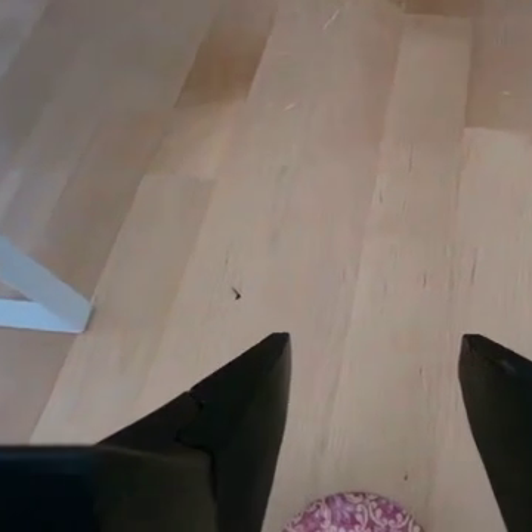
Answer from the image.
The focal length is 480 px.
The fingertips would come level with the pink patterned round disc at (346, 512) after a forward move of 0.035 meters.
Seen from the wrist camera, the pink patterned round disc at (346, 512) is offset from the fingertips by 0.004 meters left.
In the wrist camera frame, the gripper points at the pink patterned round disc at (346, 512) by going down.
